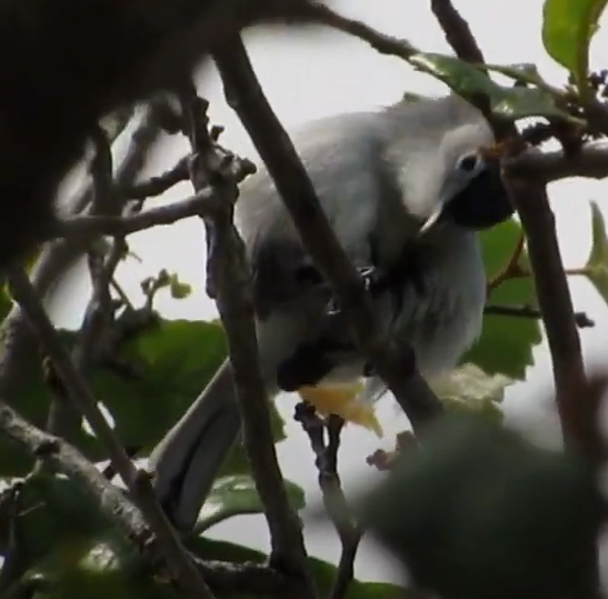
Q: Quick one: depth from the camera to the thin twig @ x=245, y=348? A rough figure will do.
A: ~0.34 meters
